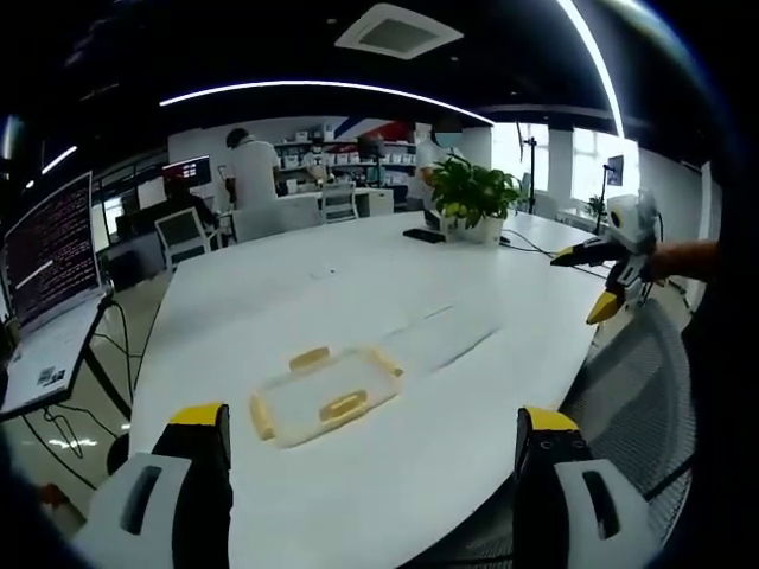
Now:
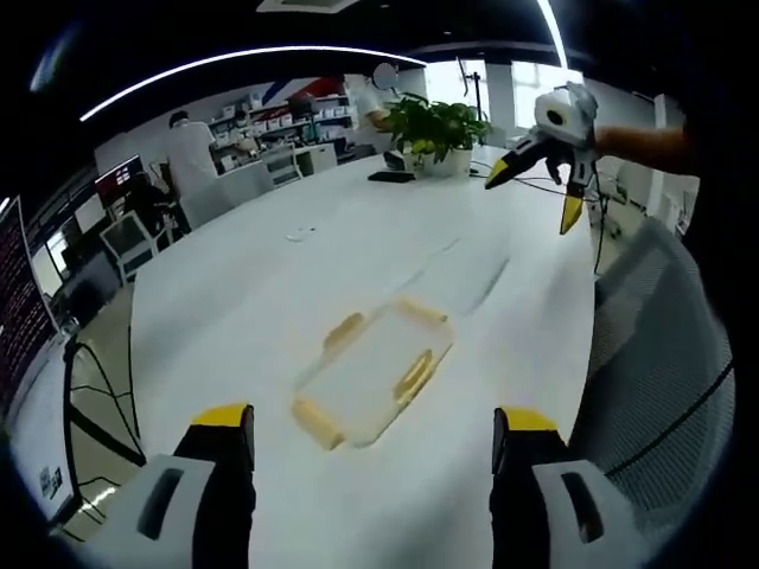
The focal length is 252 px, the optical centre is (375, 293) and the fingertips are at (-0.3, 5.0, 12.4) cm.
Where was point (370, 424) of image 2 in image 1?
[297, 432]
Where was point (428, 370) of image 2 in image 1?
[361, 408]
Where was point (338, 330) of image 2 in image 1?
[304, 356]
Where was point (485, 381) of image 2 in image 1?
[411, 433]
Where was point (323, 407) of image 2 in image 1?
[268, 407]
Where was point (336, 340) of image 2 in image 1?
[300, 365]
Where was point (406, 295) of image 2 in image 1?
[376, 346]
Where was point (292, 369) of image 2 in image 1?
[262, 375]
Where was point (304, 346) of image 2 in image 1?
[280, 361]
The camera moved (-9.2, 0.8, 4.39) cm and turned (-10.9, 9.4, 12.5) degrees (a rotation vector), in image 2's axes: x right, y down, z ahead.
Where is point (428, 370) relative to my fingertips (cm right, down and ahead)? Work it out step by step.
Same point in image 1: (361, 408)
Lens distortion: small
Without the rotation = (361, 408) rotated by (10.9, -9.4, -12.5) degrees = (340, 360)
Shift in x = 340 − 428 = -88 px
Pixels from centre = 340 − 375 = -35 px
Depth = (focal length × move right − pixels from centre × move ahead) / shift = (252 × (-9.2) − (-35) × 4.39) / (-88) = (-2318.4 − (-153.65)) / (-88) = -2164.75 / (-88) = 24.6 cm
Right of the camera ≈ 5.5 cm
Down from the camera ≈ 8.0 cm
From the fingertips = (right, down, depth) − fingertips = (5.5, 8.0, 24.6) − (-0.3, 5.0, 12.4) = (5.8, 3.0, 12.2) cm
Between the fingers? no
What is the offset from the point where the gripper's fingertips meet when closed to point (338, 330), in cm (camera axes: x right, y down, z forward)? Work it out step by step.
Same point in image 1: (304, 356)
Lens distortion: small
Without the rotation = (304, 356) rotated by (10.9, -9.4, -12.5) degrees = (271, 328)
Shift in x = 271 − 338 = -67 px
Pixels from centre = 271 − 375 = -104 px
Depth = (focal length × move right − pixels from centre × move ahead) / shift = (252 × (-9.2) − (-104) × 4.39) / (-67) = (-2318.4 − (-456.56)) / (-67) = -1861.84 / (-67) = 27.8 cm
Right of the camera = (x − centre x) × depth / focal length = (338 − 375) × 27.8 / 252 = -4.1 cm
Down from the camera = (y − centre y) × depth / focal length = (330 − 293) × 27.8 / 252 = 4.1 cm
From the fingertips = (right, down, depth) − fingertips = (-4.1, 4.1, 27.8) − (-0.3, 5.0, 12.4) = (-3.8, -0.9, 15.4) cm
Between the fingers? no
